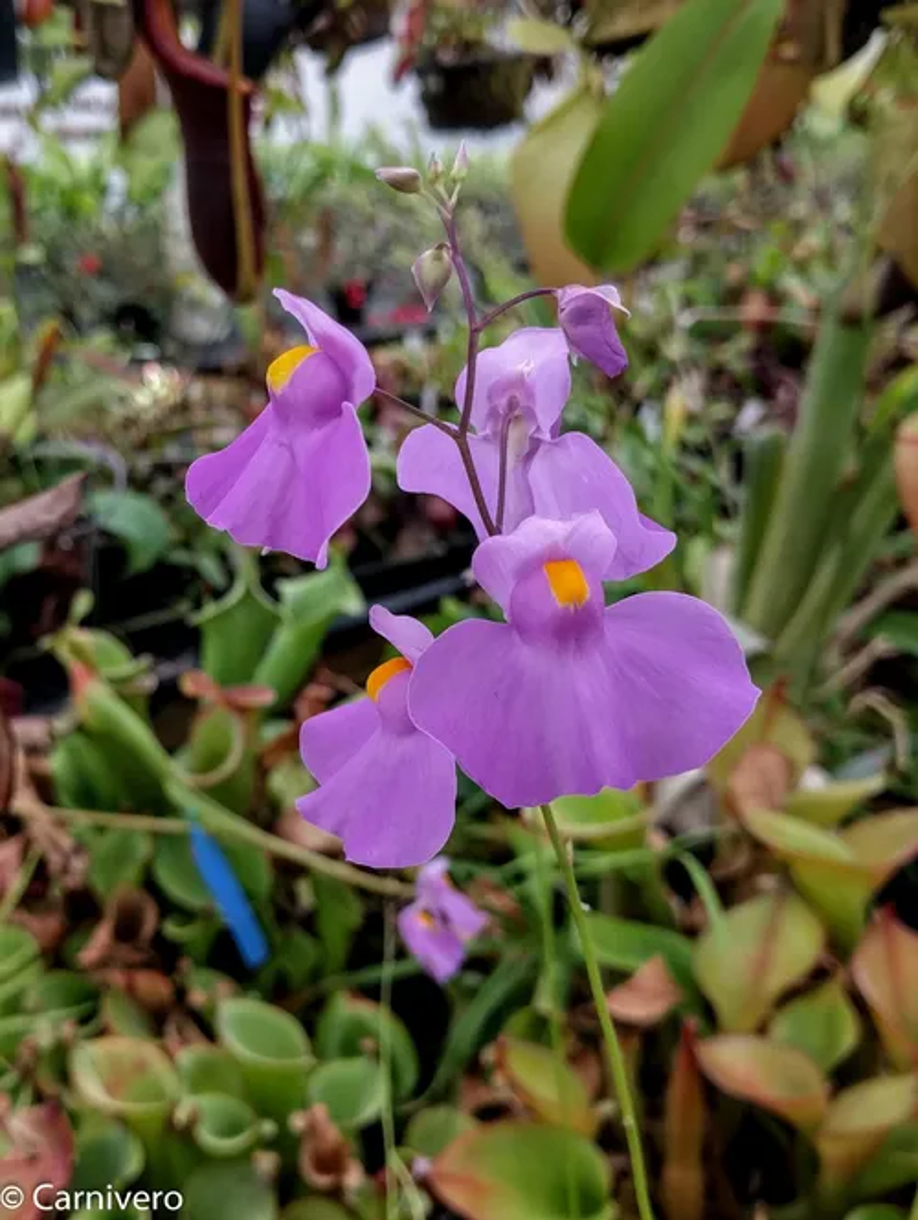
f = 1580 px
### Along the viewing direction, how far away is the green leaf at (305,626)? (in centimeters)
Around 34.0 cm.

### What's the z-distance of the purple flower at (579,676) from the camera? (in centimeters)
18.5 cm, roughly.

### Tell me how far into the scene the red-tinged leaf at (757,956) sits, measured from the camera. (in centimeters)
Roughly 27.5 cm from the viewpoint.

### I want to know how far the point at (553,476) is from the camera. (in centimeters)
Close to 19.8 cm.

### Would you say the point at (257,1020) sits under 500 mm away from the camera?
yes

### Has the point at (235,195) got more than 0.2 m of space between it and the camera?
yes

